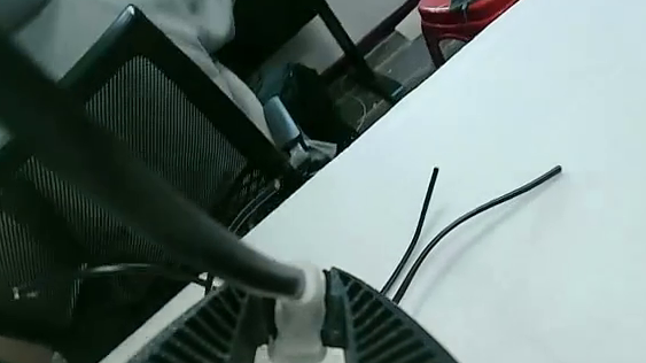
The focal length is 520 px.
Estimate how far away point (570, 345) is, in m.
0.239
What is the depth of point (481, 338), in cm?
26.7
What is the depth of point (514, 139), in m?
0.340
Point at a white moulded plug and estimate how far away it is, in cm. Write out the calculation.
Pixel: (294, 329)
Opposite edges: (274, 314), (324, 314)
Apparent size = 324 − 274 = 50 px
Actual size ≈ 1.2 cm
Depth = focal length × actual size ÷ apparent size = 520 × 1.2 ÷ 50 = 12.5 cm
